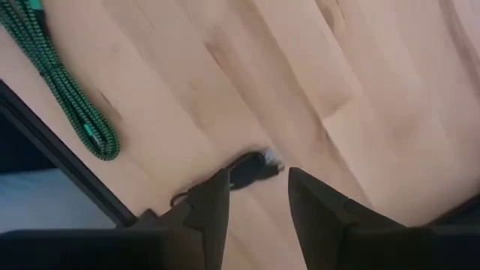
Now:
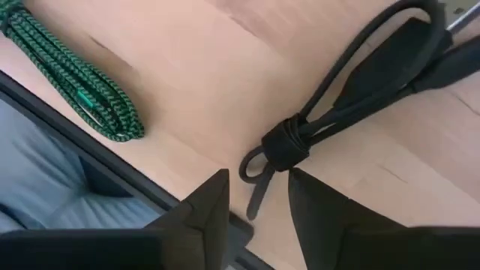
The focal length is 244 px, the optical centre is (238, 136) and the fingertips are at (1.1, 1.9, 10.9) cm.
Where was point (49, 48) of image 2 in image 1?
[74, 95]
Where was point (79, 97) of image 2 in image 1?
[84, 128]
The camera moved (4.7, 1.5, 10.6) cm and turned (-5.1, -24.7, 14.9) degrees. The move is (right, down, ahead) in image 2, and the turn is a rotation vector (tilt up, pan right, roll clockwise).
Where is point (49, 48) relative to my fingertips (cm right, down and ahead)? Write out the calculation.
Match in image 1: (74, 95)
Lens distortion: small
Without the rotation = (74, 95) rotated by (5.1, 24.7, -14.9) degrees = (190, 106)
Parallax in x = 190 - 49 = 141 px
Pixels from centre = 190 - 238 = -48 px
Depth = (focal length · move right - pixels from centre · move ahead) / parallax = (244 · 4.7 - (-48) · 10.6) / 141 = (1146.8 - (-508.8)) / 141 = 1655.6 / 141 = 11.7 cm
Right of the camera ≈ -9.2 cm
Down from the camera ≈ -4.3 cm
Offset = (right, down, depth) - fingertips = (-9.2, -4.3, 11.7) - (1.1, 1.9, 10.9) = (-10.3, -6.2, 0.8) cm
Between the fingers? no
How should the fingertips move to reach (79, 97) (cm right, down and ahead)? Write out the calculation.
Match in image 1: (84, 128)
Lens distortion: small
Without the rotation = (84, 128) rotated by (5.1, 24.7, -14.9) degrees = (205, 131)
Parallax in x = 205 - 79 = 126 px
Pixels from centre = 205 - 238 = -33 px
Depth = (focal length · move right - pixels from centre · move ahead) / parallax = (244 · 4.7 - (-33) · 10.6) / 126 = (1146.8 - (-349.8)) / 126 = 1496.6 / 126 = 11.9 cm
Right of the camera = (x - centre x) · depth / focal length = (79 - 238) · 11.9 / 244 = -7.8 cm
Down from the camera = (y - centre y) · depth / focal length = (97 - 136) · 11.9 / 244 = -1.9 cm
Offset = (right, down, depth) - fingertips = (-7.8, -1.9, 11.9) - (1.1, 1.9, 10.9) = (-8.9, -3.8, 1.0) cm
Between the fingers? no
